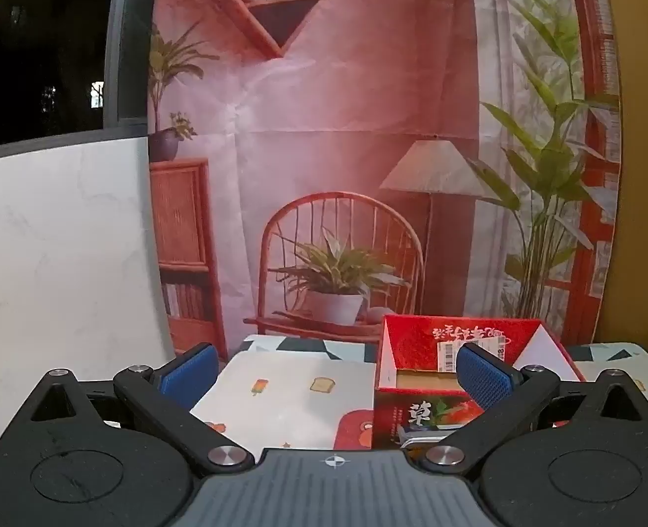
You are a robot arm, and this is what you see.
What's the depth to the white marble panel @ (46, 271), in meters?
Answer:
Somewhere near 0.914 meters.
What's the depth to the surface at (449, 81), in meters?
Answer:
Somewhere near 0.719 meters.
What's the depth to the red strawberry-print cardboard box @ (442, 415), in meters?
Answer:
Somewhere near 0.450 meters.
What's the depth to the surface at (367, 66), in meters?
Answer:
Somewhere near 0.743 meters.
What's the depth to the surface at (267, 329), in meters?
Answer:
Somewhere near 0.995 meters.
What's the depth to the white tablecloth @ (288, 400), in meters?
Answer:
Somewhere near 0.625 meters.
